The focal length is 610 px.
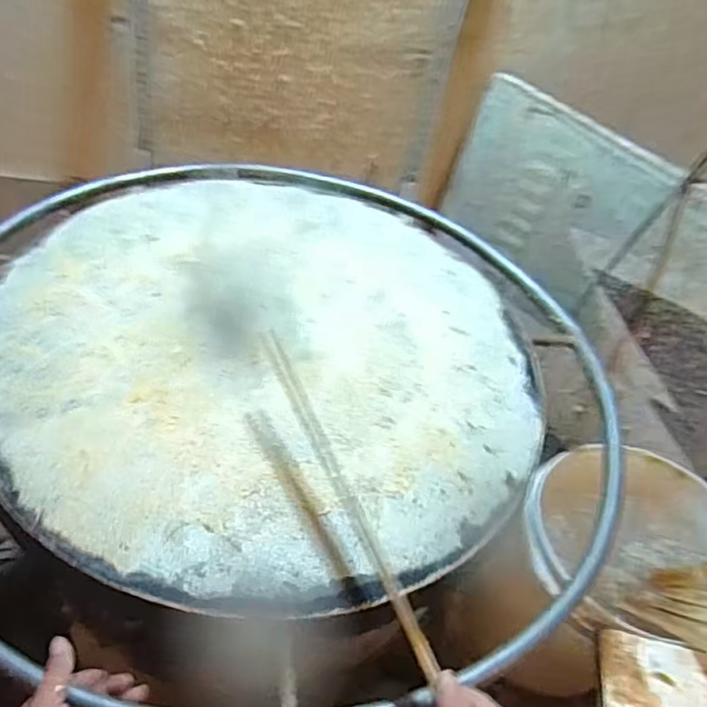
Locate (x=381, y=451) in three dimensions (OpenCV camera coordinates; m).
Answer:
(0.024, 0.104, 0.633)

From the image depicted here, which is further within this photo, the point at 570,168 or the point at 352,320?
the point at 570,168

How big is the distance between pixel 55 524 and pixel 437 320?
49.9 centimetres

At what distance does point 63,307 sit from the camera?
2.232 ft

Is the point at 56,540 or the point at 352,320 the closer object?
the point at 56,540

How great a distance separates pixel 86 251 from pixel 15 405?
0.258 m

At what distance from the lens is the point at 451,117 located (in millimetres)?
1108

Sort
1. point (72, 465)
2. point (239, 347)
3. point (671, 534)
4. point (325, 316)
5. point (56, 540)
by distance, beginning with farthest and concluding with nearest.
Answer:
1. point (671, 534)
2. point (325, 316)
3. point (239, 347)
4. point (72, 465)
5. point (56, 540)

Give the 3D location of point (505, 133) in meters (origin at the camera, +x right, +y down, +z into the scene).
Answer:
(0.217, -0.322, 1.061)

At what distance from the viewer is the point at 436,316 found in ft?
2.592

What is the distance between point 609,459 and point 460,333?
213mm

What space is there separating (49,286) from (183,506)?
34.3 cm

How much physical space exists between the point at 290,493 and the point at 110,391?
0.220 meters

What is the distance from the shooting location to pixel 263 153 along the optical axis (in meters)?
1.108

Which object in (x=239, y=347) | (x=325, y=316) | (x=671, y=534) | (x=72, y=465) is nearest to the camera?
(x=72, y=465)

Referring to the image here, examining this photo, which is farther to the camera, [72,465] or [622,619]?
[622,619]

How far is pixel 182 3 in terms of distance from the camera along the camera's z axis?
0.947 meters

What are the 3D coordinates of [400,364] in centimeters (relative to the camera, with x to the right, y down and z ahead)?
(4.6, 1.9, 72.3)

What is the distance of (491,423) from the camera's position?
2.260ft

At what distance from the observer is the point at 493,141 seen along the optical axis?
1076 mm

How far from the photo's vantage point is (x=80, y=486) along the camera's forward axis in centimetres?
52.8

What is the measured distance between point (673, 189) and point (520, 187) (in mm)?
216

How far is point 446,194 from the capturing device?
115.1 cm
